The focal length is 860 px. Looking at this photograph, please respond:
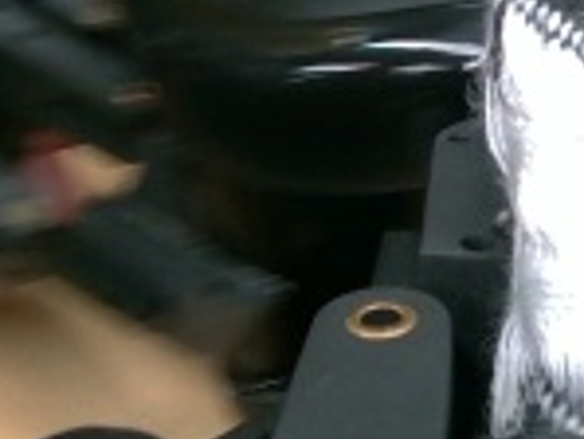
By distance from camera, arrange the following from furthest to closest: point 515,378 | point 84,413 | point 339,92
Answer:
point 84,413
point 339,92
point 515,378

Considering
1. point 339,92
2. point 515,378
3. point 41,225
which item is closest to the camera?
point 515,378

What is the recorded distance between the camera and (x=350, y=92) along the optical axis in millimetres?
135

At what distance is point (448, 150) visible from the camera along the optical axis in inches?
4.01

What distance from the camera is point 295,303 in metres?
0.180

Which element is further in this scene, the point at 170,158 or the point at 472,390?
the point at 170,158

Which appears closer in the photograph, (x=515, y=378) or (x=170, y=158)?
(x=515, y=378)

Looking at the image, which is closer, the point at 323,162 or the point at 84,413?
the point at 323,162

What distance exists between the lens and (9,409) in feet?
0.721

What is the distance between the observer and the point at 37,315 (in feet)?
0.787

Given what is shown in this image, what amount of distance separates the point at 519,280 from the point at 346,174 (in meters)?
0.078

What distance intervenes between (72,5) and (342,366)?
0.147m

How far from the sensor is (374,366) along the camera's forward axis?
0.225 ft

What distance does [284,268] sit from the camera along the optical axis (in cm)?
18.1

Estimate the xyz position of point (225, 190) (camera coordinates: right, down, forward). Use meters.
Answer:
(-0.012, -0.006, 0.172)

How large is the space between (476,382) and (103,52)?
0.135 m

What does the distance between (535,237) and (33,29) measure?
0.145 metres

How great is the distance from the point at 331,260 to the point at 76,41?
0.236 feet

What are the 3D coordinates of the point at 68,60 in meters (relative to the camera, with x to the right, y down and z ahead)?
(-0.045, -0.033, 0.189)

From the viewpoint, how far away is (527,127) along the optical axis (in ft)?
0.240

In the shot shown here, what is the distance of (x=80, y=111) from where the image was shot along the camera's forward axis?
192 millimetres

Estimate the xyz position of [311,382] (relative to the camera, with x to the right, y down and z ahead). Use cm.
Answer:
(0.2, 1.2, 6.8)
